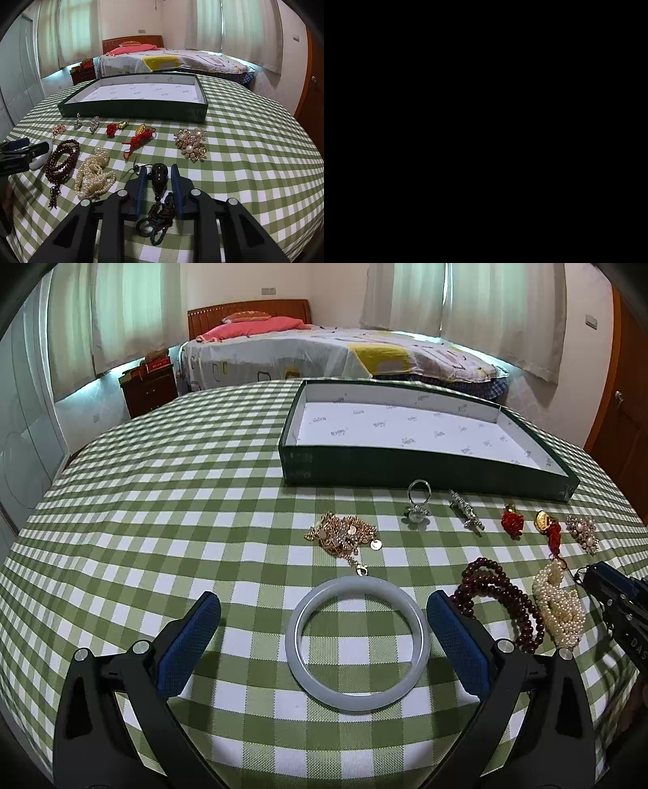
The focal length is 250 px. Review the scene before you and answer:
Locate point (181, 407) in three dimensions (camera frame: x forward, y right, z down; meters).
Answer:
(0.368, -0.264, -0.217)

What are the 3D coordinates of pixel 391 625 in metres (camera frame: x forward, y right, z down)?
(0.116, 0.034, 0.051)

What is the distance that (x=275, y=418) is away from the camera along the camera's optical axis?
29.0 centimetres

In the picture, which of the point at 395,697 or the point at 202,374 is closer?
the point at 395,697

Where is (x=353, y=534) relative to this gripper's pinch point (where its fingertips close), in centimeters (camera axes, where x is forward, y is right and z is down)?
(2.6, 1.8, -2.8)

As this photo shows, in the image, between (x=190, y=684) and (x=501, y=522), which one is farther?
(x=501, y=522)

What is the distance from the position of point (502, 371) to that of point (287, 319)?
1779 mm

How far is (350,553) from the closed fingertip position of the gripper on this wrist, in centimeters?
3.0

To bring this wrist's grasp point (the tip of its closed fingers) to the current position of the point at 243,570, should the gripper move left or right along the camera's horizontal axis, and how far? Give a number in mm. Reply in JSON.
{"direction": "left", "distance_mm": 47}

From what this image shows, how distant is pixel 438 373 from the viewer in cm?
69.2

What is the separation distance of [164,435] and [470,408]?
18.25 inches

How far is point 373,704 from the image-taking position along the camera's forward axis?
8.4 cm

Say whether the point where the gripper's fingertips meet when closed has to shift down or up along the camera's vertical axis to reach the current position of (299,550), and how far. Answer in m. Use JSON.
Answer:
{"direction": "up", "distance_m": 0.019}

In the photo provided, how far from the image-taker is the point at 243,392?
37.7 centimetres

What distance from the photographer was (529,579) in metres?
0.129

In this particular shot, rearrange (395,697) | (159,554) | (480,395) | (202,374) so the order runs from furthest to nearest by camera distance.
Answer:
1. (202,374)
2. (480,395)
3. (159,554)
4. (395,697)

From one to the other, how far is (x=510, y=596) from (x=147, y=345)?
2.518 m

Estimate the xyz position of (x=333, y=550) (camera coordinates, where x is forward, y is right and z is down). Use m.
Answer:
(0.149, 0.005, 0.015)

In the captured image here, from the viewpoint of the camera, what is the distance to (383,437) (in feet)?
0.825

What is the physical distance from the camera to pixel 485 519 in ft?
0.556

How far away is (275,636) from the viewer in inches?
4.41

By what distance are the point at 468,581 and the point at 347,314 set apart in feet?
8.738

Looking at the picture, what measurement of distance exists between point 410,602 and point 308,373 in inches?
26.05

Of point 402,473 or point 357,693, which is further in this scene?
point 402,473

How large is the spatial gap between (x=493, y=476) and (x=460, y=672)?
17.1 centimetres

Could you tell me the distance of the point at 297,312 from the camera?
1.965 m

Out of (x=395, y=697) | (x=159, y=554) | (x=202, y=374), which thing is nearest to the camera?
(x=395, y=697)
